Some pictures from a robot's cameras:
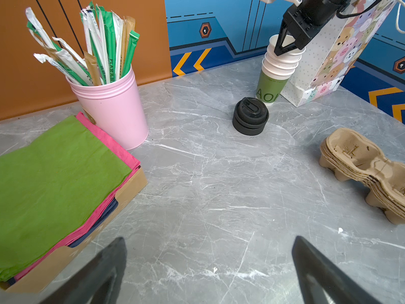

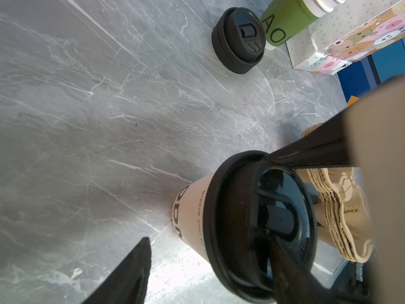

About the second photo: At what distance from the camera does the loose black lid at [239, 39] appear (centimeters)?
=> 24.3 centimeters
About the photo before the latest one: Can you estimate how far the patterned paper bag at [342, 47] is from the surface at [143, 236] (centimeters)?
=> 59.0 centimeters
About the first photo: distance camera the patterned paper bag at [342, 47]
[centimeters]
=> 39.9 centimeters
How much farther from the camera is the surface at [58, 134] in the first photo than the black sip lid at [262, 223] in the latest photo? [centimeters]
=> 25.5 centimeters
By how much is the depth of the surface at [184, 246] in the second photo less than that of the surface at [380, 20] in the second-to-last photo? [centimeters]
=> 22.2 centimeters
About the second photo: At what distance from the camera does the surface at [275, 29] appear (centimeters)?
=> 30.5 centimeters
